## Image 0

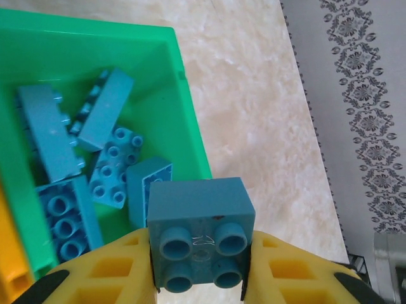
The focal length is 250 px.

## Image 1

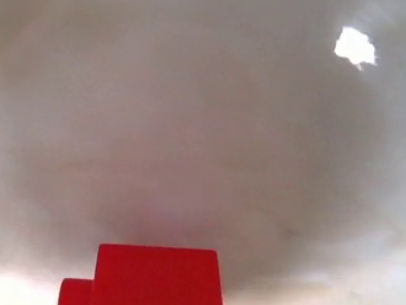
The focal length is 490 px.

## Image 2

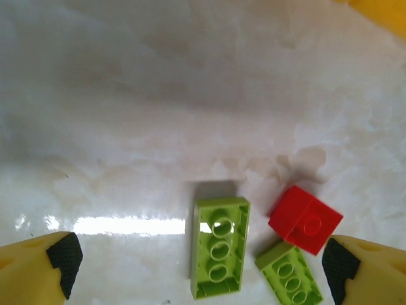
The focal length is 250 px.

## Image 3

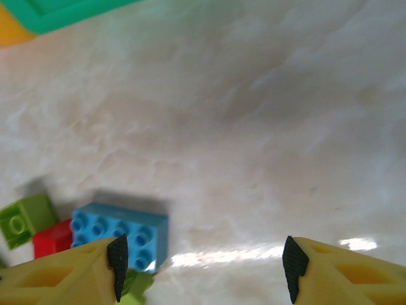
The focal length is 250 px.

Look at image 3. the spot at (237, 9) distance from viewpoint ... 5.6 inches
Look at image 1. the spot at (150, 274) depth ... 3.0 inches
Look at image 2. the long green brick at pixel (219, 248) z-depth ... 6.1 inches
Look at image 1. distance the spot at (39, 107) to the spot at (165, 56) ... 0.9 inches
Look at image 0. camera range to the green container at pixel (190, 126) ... 7.2 inches
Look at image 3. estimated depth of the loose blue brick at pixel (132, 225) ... 6.2 inches
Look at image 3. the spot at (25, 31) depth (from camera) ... 5.9 inches
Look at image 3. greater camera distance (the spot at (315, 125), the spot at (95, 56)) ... the spot at (95, 56)
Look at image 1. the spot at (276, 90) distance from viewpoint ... 3.1 inches
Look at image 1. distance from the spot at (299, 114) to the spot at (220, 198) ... 0.8 inches
